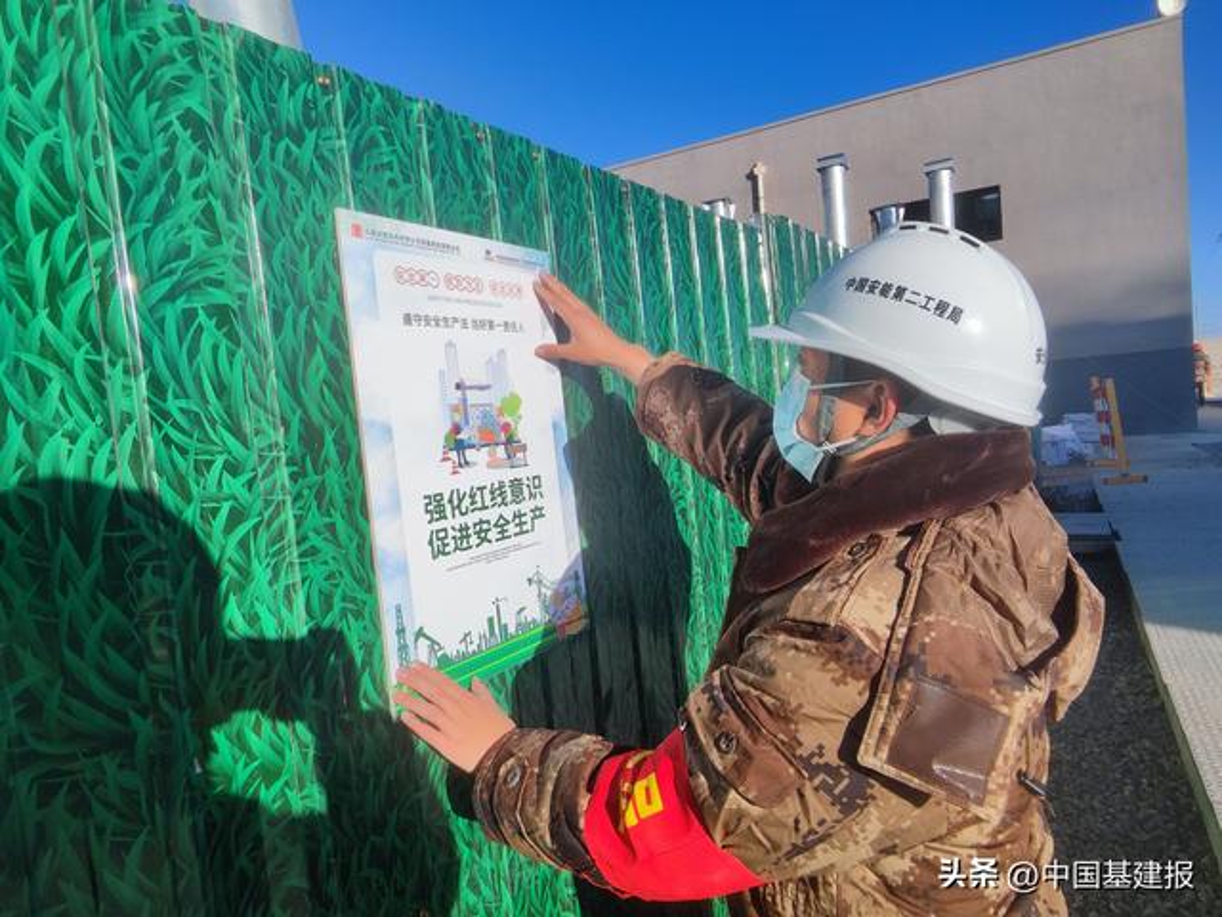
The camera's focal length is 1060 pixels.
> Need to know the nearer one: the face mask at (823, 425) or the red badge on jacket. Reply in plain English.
For the face mask at (823, 425) versus the red badge on jacket, closer to the camera is the red badge on jacket.
